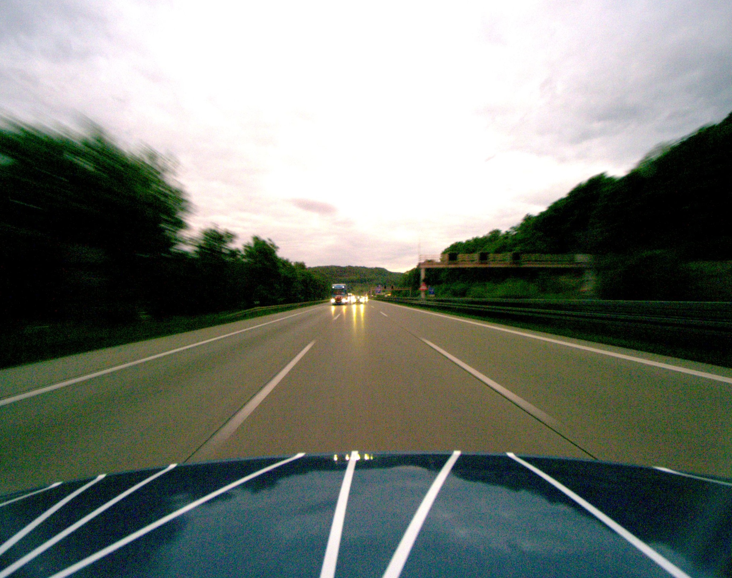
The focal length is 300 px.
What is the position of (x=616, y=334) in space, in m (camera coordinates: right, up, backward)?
(3.11, -0.57, -3.86)

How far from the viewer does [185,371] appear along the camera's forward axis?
6860mm

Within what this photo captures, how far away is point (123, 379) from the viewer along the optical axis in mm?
6301

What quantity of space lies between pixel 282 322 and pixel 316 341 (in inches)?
380

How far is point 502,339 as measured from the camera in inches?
426

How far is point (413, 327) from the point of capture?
1502cm

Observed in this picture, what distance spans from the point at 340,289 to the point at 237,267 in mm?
24054

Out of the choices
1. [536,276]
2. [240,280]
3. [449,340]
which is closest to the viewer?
[449,340]

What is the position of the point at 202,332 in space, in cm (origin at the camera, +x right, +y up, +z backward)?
(-853, -225, -1542)

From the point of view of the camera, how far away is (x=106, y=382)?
614 cm

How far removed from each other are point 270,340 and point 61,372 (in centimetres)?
594

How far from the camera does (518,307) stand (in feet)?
48.0

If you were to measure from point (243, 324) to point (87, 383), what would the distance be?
13047mm

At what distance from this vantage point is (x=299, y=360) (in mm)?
7926

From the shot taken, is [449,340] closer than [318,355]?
No

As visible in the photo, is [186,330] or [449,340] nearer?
[449,340]

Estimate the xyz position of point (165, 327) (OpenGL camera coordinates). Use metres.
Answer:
(-9.50, -1.82, -13.95)

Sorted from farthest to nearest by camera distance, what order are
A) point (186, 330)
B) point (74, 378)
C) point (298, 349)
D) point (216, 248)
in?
point (216, 248), point (186, 330), point (298, 349), point (74, 378)

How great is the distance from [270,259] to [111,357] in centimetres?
3142

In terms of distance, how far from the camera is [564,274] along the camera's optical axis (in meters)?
61.8

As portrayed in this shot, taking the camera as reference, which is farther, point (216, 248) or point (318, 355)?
point (216, 248)

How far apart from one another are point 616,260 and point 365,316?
38.8 meters

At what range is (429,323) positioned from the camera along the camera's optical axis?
56.3ft
